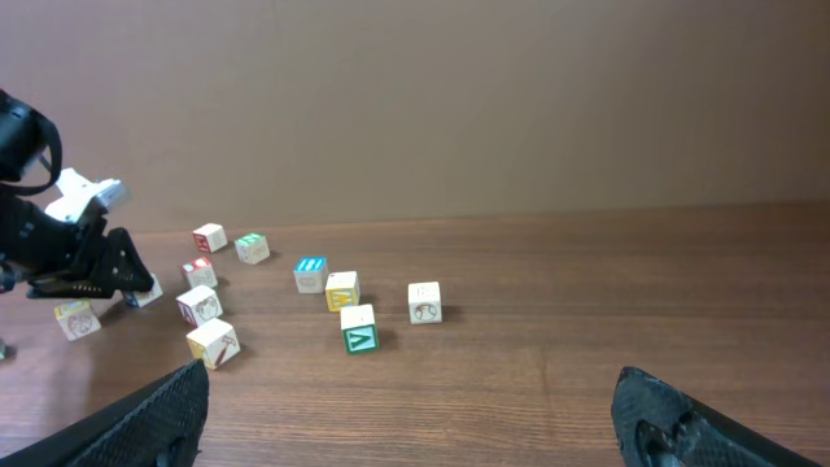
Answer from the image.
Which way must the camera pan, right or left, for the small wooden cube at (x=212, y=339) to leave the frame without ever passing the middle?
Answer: right
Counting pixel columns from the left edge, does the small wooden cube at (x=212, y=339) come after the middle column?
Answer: no
